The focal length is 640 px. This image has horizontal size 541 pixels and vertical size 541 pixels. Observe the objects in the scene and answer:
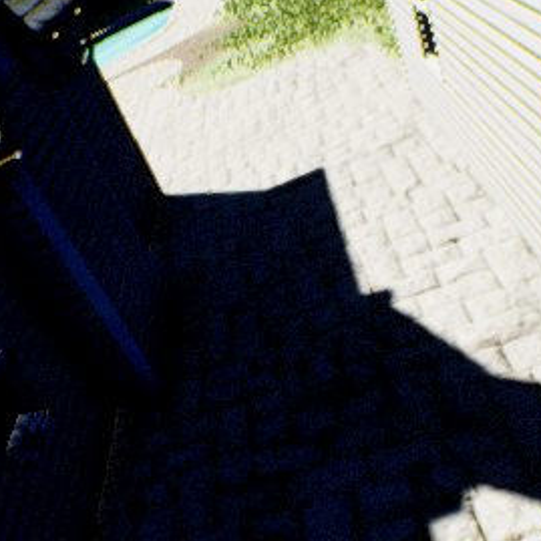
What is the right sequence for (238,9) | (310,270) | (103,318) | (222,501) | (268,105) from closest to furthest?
(222,501) < (103,318) < (310,270) < (268,105) < (238,9)

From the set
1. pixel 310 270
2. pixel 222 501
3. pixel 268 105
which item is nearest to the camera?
pixel 222 501

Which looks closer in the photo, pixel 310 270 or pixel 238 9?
pixel 310 270

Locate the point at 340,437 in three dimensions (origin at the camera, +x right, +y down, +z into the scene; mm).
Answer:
(619, 1527, 5691)

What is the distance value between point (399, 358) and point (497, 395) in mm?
1069

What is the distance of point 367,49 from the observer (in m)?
14.8

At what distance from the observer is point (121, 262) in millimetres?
7557

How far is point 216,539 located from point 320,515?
0.94 meters

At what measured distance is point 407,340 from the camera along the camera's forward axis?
21.2ft

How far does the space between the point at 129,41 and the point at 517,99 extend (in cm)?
3329

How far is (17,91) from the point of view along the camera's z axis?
654 centimetres

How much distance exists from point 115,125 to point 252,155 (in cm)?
252

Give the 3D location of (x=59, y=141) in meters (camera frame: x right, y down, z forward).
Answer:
(-2.31, -1.33, 7.10)

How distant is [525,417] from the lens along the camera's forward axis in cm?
519

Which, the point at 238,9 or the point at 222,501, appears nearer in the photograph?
the point at 222,501

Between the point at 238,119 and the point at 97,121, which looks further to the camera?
the point at 238,119

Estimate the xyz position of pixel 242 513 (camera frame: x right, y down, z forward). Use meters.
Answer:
(-0.25, 2.13, 5.33)

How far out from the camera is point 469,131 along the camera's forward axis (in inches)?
323

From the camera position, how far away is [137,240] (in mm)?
8379

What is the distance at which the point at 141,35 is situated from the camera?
35979 mm

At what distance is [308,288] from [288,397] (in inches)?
73.5

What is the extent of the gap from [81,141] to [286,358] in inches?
138

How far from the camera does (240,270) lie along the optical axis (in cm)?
896
